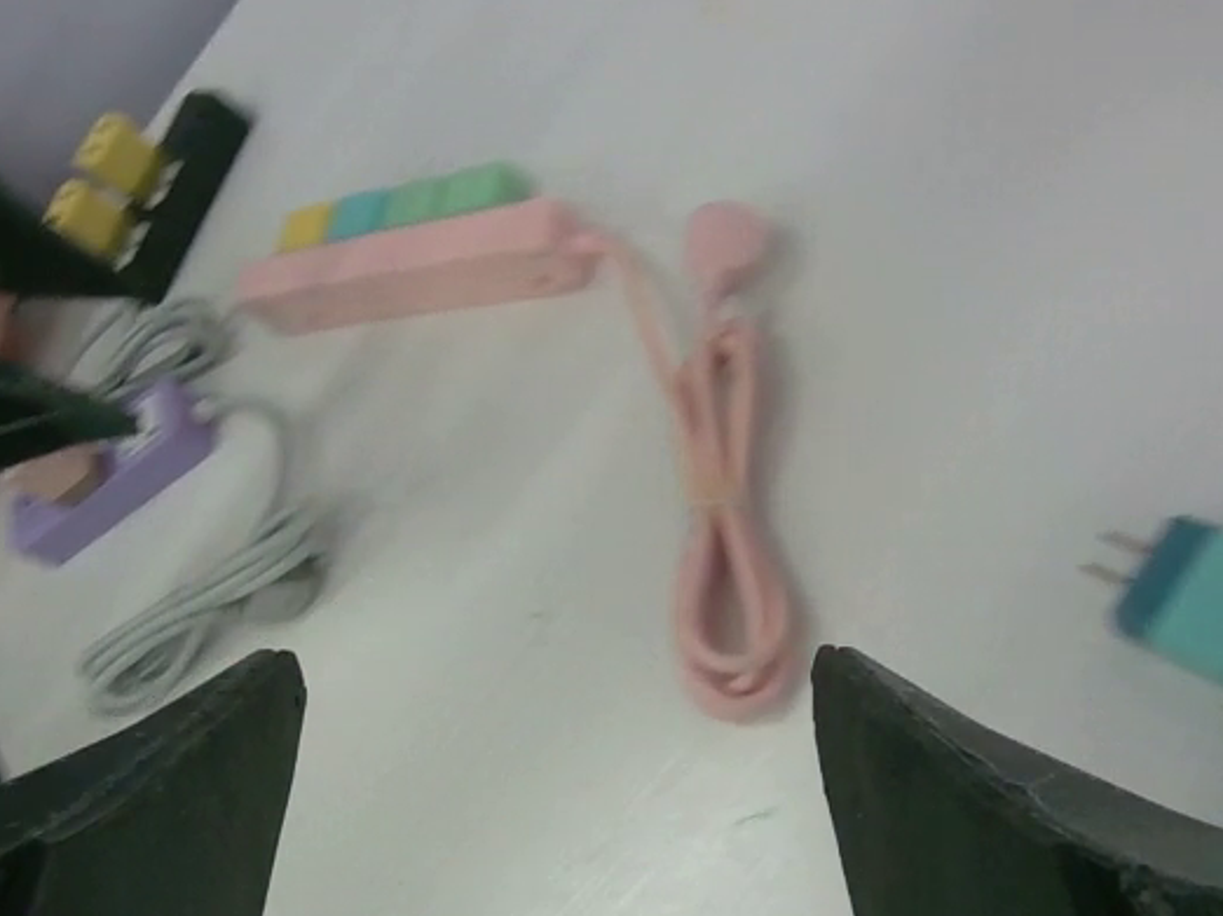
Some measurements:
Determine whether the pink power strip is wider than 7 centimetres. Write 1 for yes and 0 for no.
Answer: 0
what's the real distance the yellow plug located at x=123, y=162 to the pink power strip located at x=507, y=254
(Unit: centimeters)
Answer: 35.1
